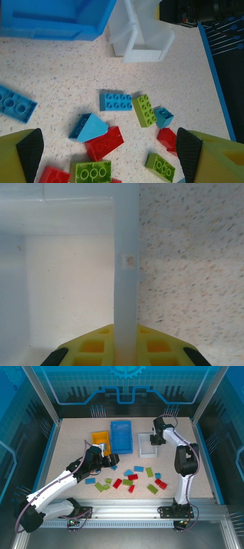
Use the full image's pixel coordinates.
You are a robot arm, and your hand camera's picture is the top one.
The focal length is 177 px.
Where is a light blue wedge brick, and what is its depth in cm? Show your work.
Location: (91, 128)
Edges: (83, 142), (98, 117)
Apparent size = sqrt((98 - 83)^2 + (142 - 117)^2) = 29 px
True size: about 4.4 cm
Depth = focal length * true size / apparent size = 177 * 4.4 / 29 = 26.9 cm
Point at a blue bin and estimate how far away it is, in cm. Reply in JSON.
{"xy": [53, 2], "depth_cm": 32.2}
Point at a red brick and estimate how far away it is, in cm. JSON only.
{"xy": [105, 143], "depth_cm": 29.4}
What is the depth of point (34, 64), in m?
0.279
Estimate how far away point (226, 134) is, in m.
0.585
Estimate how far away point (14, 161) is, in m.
0.068
